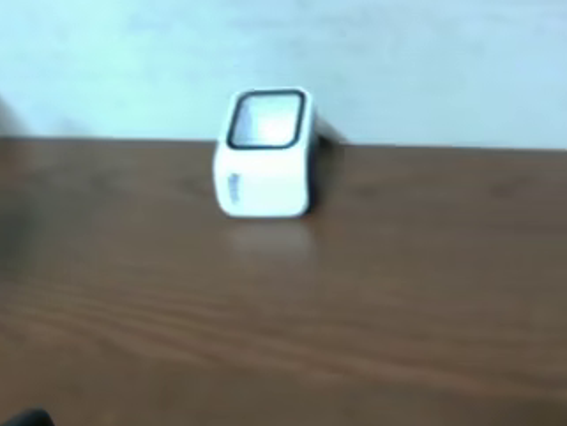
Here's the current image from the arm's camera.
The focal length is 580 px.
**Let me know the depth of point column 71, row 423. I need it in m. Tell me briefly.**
0.381m or so.

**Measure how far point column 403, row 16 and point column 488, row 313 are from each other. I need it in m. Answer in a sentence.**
That's roughly 0.317m.

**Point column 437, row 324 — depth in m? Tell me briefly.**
Approximately 0.407m.

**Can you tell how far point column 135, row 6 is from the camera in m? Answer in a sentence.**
The camera is 0.658m from point column 135, row 6.

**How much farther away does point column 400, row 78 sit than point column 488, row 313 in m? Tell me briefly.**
Looks like 0.198m.

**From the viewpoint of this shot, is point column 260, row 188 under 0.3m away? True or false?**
false

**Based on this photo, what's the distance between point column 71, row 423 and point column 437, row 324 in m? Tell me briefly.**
About 0.258m, straight-line.

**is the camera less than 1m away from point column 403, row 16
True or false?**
true

